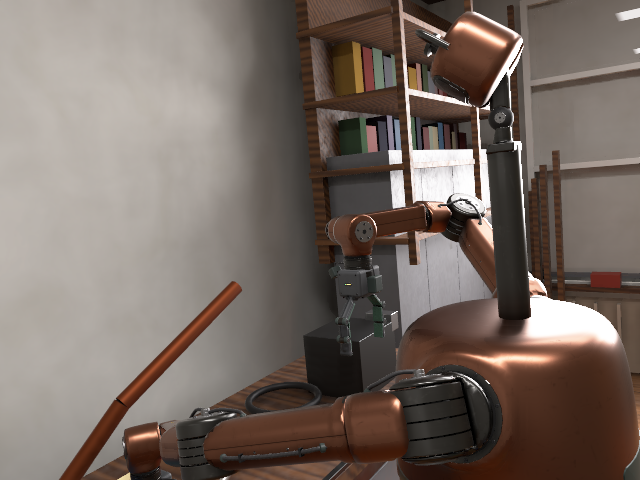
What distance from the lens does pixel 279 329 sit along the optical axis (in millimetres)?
2942

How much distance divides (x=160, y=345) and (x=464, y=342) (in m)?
1.752

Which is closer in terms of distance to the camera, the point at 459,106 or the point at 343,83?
the point at 343,83

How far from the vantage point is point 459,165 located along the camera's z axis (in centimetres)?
338.1

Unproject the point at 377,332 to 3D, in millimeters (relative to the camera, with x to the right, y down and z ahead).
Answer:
(138, 223, 1285)

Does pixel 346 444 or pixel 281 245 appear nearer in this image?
pixel 346 444

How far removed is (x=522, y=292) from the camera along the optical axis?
0.864 metres

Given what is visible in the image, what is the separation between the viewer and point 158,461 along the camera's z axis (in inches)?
45.49

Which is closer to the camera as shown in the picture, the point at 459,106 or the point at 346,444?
the point at 346,444

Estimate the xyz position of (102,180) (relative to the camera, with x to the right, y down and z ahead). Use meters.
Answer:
(-0.838, -0.229, 2.055)

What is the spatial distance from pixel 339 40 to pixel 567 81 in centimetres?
232.9

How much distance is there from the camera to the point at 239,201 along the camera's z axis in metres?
2.689

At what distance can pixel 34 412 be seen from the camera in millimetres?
1829

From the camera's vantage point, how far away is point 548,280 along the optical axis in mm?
4219

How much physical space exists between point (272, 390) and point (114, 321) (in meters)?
0.675

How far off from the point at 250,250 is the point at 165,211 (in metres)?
0.573

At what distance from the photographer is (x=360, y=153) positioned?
8.705 ft

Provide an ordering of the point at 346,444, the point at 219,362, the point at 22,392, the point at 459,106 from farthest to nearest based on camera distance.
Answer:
the point at 459,106 → the point at 219,362 → the point at 22,392 → the point at 346,444

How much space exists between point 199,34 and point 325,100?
664 millimetres

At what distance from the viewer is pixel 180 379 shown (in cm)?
236.0

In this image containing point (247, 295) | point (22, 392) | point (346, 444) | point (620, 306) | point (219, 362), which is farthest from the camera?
point (620, 306)

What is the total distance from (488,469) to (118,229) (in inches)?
69.03

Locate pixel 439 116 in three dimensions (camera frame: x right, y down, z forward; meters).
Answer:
(0.829, -0.856, 3.700)
